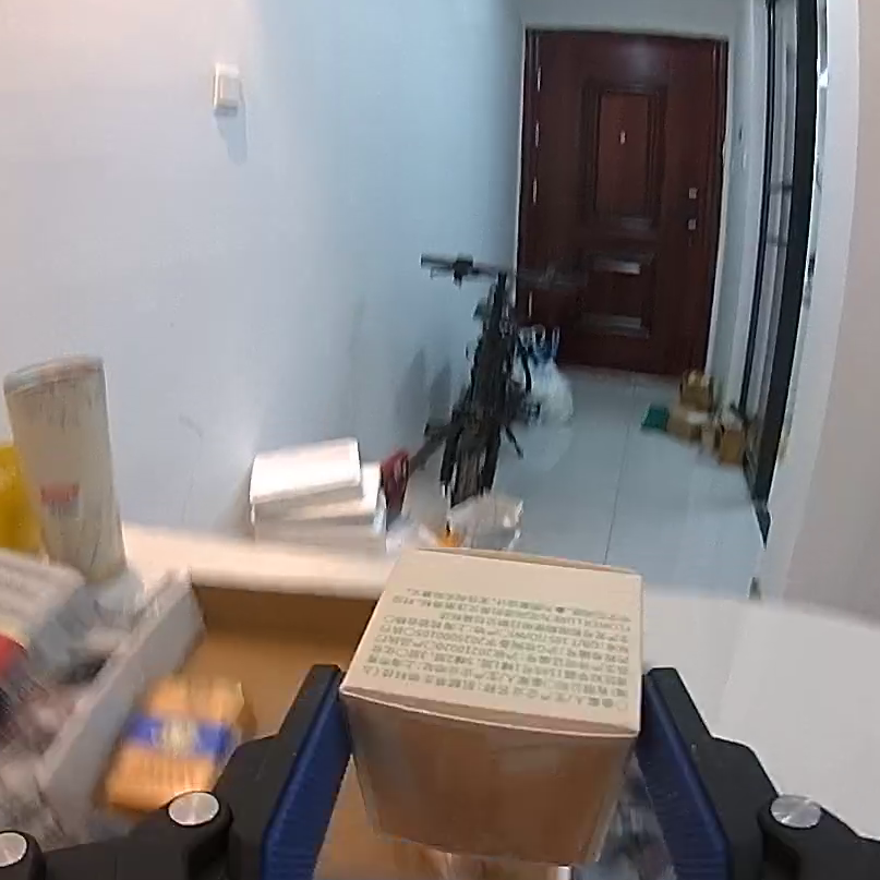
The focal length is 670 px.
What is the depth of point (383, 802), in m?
0.121
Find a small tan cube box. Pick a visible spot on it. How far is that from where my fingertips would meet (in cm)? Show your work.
Where the fingertips would meet: pixel (490, 693), depth ≈ 12.9 cm
Small tan cube box: pixel (491, 687), depth ≈ 10.6 cm
Forward = object depth - fingertip depth = 10.6 - 12.9 = -2.3 cm
Right of the fingertips ≈ 0.0 cm
Down from the fingertips ≈ -0.8 cm
Distance = sqrt(forward^2 + right^2 + down^2) = sqrt((-2.3)^2 + 0.0^2 + (-0.8)^2) = 2.4 cm
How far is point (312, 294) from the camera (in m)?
1.621
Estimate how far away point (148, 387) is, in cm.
108.6
